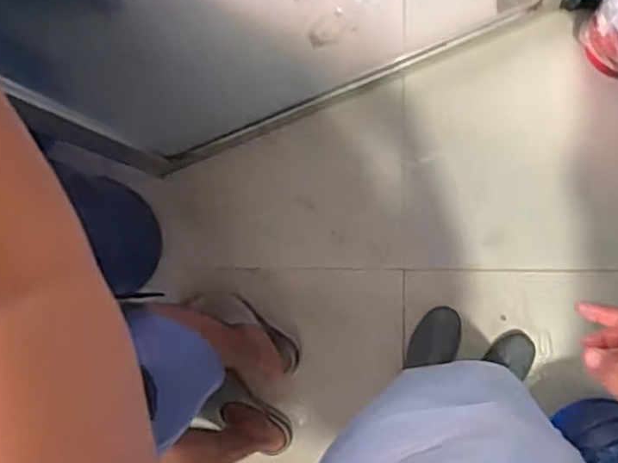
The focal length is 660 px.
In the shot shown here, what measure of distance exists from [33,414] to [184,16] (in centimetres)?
127.4

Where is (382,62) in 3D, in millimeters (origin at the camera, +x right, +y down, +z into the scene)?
(164, -349, 1413)

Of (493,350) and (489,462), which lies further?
(493,350)

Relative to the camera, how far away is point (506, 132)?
1.324m

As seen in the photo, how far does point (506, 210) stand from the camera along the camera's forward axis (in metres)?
1.324

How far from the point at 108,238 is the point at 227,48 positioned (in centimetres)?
44.4

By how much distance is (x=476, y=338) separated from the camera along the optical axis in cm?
131.0

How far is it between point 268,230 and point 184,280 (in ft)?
0.644

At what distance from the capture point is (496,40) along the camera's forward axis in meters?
1.340

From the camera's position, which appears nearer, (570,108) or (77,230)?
(77,230)

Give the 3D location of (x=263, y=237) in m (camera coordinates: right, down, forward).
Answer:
(-0.081, 0.018, 1.432)

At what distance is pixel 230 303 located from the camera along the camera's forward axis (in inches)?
56.20

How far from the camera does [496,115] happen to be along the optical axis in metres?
1.328

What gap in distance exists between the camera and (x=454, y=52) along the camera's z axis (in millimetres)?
1360

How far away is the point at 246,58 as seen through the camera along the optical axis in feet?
4.727

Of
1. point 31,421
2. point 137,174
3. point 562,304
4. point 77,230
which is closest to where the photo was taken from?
point 31,421

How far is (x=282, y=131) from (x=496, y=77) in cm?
44.8

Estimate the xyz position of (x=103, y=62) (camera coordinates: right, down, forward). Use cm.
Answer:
(-36.4, -31.1, 141.2)

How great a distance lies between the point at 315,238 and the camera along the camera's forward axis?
1.406 metres

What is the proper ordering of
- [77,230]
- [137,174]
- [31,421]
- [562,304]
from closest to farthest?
1. [31,421]
2. [77,230]
3. [562,304]
4. [137,174]

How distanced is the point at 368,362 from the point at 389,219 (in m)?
0.301

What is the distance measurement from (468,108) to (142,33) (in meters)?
0.649

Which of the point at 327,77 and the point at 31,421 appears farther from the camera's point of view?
the point at 327,77
